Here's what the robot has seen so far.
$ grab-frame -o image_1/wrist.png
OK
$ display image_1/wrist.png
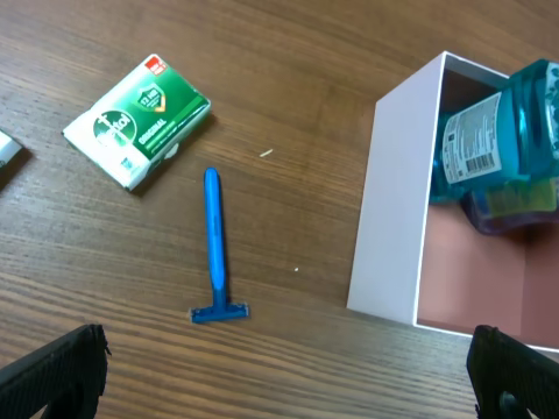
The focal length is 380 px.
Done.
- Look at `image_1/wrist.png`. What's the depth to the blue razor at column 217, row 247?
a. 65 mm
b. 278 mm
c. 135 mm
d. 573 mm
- b
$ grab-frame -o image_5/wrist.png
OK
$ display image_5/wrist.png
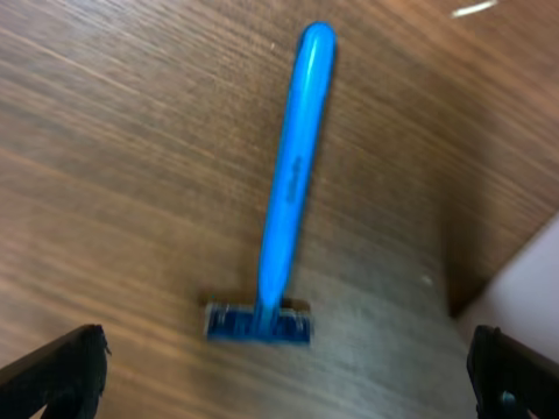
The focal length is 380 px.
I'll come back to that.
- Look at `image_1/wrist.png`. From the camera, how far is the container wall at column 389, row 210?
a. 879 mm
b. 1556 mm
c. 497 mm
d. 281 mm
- d
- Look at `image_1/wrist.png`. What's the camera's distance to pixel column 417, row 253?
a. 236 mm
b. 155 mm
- a
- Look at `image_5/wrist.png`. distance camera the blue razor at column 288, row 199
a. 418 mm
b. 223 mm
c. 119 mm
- c
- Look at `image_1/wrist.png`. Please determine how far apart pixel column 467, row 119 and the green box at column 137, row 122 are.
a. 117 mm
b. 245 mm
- b
